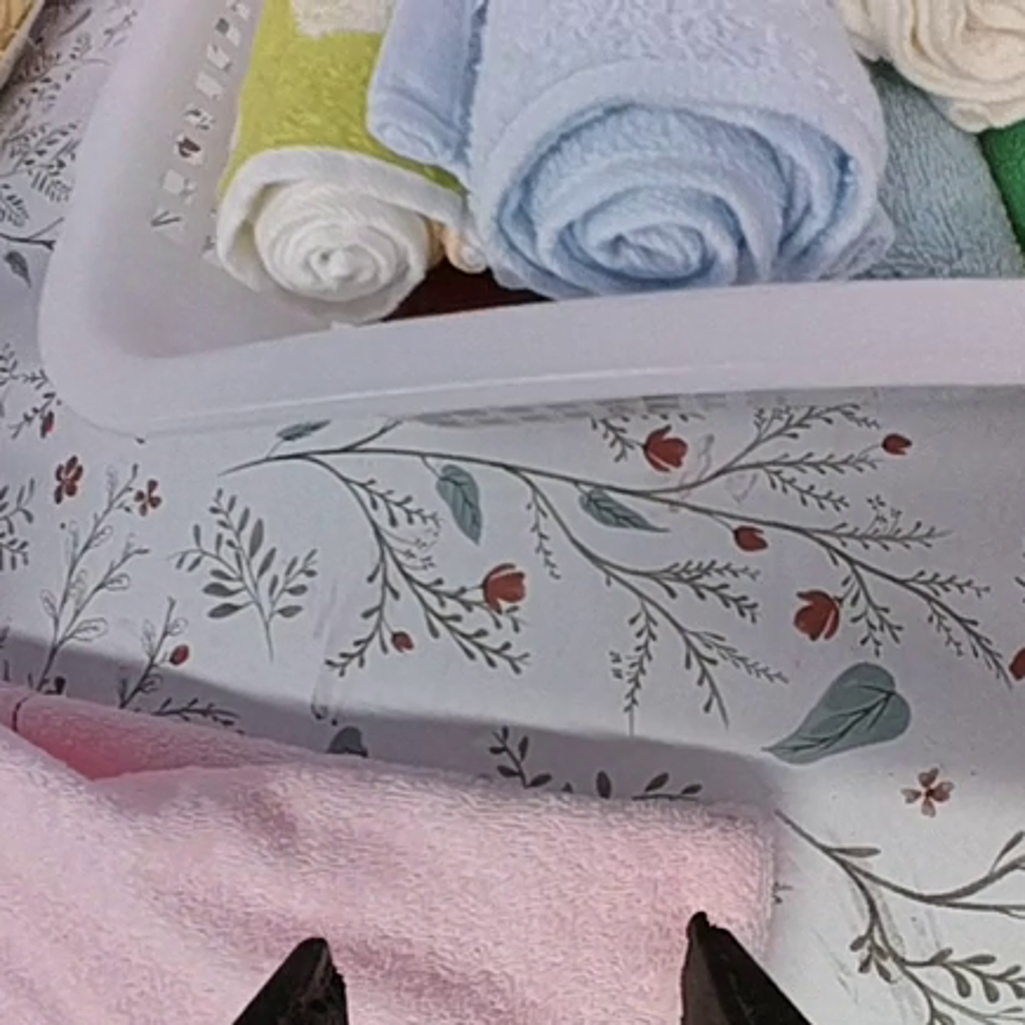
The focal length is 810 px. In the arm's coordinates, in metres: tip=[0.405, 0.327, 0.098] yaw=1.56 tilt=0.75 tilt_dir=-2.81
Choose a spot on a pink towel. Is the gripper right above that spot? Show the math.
Pink towel: pixel (100, 913)
Spot straight below the gripper: (616, 887)
Offset right in the image ≈ -0.144 m
Offset up in the image ≈ -0.019 m
Image right, in the arm's axes = (cos(yaw), sin(yaw)) = (cos(1.56), sin(1.56)) = (0.011, 1.000)
Image up, in the arm's axes = (-sin(yaw), cos(yaw)) = (-1.000, 0.011)
Move = offset right × image right + offset up × image up = -0.144 × (0.011, 1.000) + (-0.019) × (-1.000, 0.011) = (0.017, -0.144) m
Goal = tip + move = (0.405, 0.327) + (0.017, -0.144) = (0.422, 0.183) m
Length of the move = √(0.017² + (-0.144)²) = 0.145 m
Lined up (within 0.02 m)? 0.145 ≥ 0.02, so no
